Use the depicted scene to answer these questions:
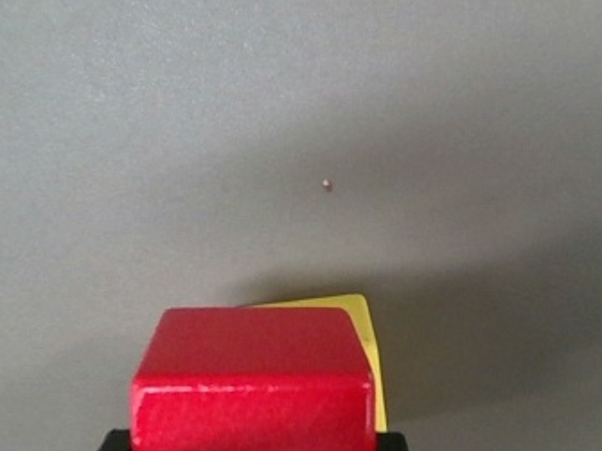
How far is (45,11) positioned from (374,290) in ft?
0.47

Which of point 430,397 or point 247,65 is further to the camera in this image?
point 430,397

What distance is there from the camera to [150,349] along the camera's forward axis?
0.16 metres

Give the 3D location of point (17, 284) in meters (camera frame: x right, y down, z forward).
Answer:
(-0.099, 0.021, 0.243)

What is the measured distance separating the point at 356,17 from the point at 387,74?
21 millimetres

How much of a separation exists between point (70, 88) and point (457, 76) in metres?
0.13

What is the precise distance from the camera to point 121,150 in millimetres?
233

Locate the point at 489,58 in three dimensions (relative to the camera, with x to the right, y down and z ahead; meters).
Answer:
(0.062, -0.055, 0.226)

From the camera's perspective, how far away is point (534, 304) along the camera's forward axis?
241 millimetres

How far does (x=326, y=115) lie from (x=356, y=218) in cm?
3.6

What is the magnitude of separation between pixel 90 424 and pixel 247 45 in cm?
14.5

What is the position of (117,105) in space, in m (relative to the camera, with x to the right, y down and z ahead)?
(-0.061, -0.040, 0.230)

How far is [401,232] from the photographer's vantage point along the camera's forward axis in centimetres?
23.7

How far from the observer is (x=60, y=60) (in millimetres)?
228

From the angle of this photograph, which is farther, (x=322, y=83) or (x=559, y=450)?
(x=559, y=450)

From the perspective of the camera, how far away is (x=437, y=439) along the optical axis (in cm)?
25.1

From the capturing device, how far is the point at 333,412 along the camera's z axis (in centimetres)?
14.6

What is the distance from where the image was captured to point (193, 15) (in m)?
0.22

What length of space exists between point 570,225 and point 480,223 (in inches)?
1.20

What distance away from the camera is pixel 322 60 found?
227 mm
